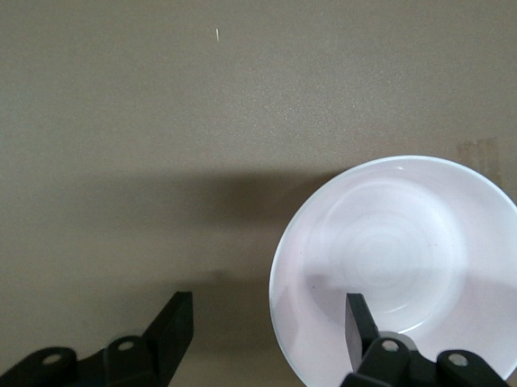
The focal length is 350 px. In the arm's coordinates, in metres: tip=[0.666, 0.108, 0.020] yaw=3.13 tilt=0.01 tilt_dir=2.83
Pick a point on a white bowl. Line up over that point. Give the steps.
White bowl: pixel (415, 233)
Going straight down, the gripper lands at: (269, 306)
Error right in the picture ≈ 0.081 m
Error up in the picture ≈ 0.025 m
Picture right, in the arm's axes = (cos(yaw), sin(yaw)) = (cos(3.13), sin(3.13)) = (-1.000, 0.012)
Picture up, in the arm's axes = (-sin(yaw), cos(yaw)) = (-0.012, -1.000)
Move = error right * picture right + error up * picture up = 0.081 * (-1.000, 0.012) + 0.025 * (-0.012, -1.000) = (-0.081, -0.024) m
New position = tip + move = (0.666, 0.108) + (-0.081, -0.024) = (0.585, 0.084) m
Distance to move = sqrt((-0.081)^2 + (-0.024)^2) = 0.084 m
Already lined up (within 0.02 m)? 0.084 >= 0.02, so no
